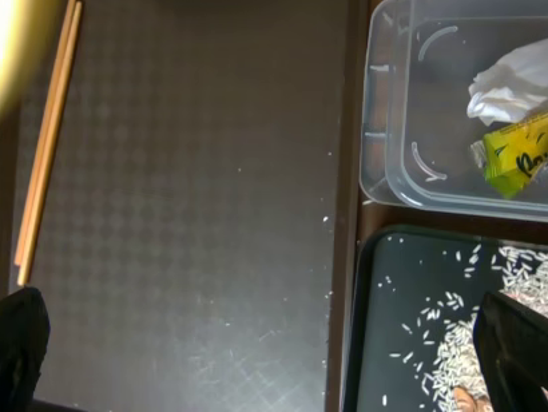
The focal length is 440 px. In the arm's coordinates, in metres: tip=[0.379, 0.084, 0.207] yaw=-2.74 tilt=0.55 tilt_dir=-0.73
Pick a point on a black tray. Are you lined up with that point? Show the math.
Black tray: pixel (402, 257)
Where the gripper would land: (334, 239)
Gap right in the image: about 0.045 m
Gap up in the image: about -0.011 m
Image right, in the arm's axes = (cos(yaw), sin(yaw)) = (cos(-2.74), sin(-2.74)) = (-0.920, -0.391)
Image up, in the arm's axes = (-sin(yaw), cos(yaw)) = (0.391, -0.920)
Move = gap right * image right + gap up * image up = 0.045 * (-0.920, -0.391) + (-0.011) * (0.391, -0.920) = (-0.046, -0.007) m
Target = tip + move = (0.379, 0.084) + (-0.046, -0.007) = (0.333, 0.077) m
Length of the move = sqrt((-0.046)^2 + (-0.007)^2) = 0.047 m
Lined up (within 0.02 m)? 0.047 >= 0.02, so no
